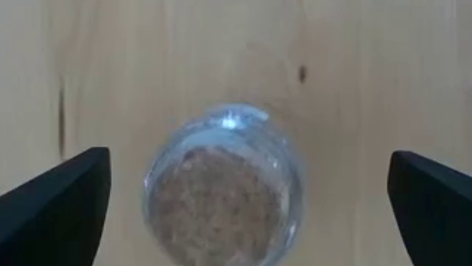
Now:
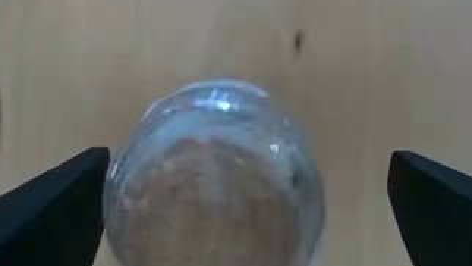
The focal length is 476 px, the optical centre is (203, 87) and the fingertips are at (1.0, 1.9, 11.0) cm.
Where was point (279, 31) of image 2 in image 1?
[287, 66]
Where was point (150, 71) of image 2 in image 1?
[183, 94]
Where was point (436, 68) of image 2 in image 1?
[418, 97]
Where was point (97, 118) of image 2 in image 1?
[141, 130]
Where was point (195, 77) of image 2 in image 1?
[219, 100]
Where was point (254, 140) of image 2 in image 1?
[249, 150]
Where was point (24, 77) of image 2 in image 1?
[85, 97]
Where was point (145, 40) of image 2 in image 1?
[180, 70]
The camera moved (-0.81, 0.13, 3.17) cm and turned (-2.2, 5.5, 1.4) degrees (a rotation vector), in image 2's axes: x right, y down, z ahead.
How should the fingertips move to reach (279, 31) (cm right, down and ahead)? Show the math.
Match in image 1: (287, 66)
Lens distortion: small
With the camera's turn undone = (287, 66) rotated by (2.2, -5.5, -1.4) degrees = (240, 47)
Parallax in x = 240 - 279 = -39 px
Pixels from centre = 240 - 203 = 37 px
Depth = (focal length * move right - pixels from centre * move ahead) / parallax = (476 * (-0.81) - 37 * 3.17) / (-39) = (-385.56 - 117.29) / (-39) = -502.85 / (-39) = 12.9 cm
Right of the camera = (x - centre x) * depth / focal length = (279 - 203) * 12.9 / 476 = 2.1 cm
Down from the camera = (y - centre y) * depth / focal length = (31 - 87) * 12.9 / 476 = -1.5 cm
From the fingertips = (right, down, depth) - fingertips = (2.1, -1.5, 12.9) - (1.0, 1.9, 11.0) = (1.1, -3.4, 1.9) cm
Is that point where the fingertips would close? no
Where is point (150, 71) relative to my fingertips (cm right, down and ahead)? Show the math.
Match in image 1: (183, 94)
Lens distortion: small
With the camera's turn undone = (183, 94) rotated by (2.2, -5.5, -1.4) degrees = (137, 77)
Parallax in x = 137 - 150 = -13 px
Pixels from centre = 137 - 203 = -66 px
Depth = (focal length * move right - pixels from centre * move ahead) / parallax = (476 * (-0.81) - (-66) * 3.17) / (-13) = (-385.56 - (-209.22)) / (-13) = -176.34 / (-13) = 13.6 cm
Right of the camera = (x - centre x) * depth / focal length = (150 - 203) * 13.6 / 476 = -1.5 cm
Down from the camera = (y - centre y) * depth / focal length = (71 - 87) * 13.6 / 476 = -0.5 cm
From the fingertips = (right, down, depth) - fingertips = (-1.5, -0.5, 13.6) - (1.0, 1.9, 11.0) = (-2.5, -2.4, 2.6) cm
Is that point where the fingertips would close? no
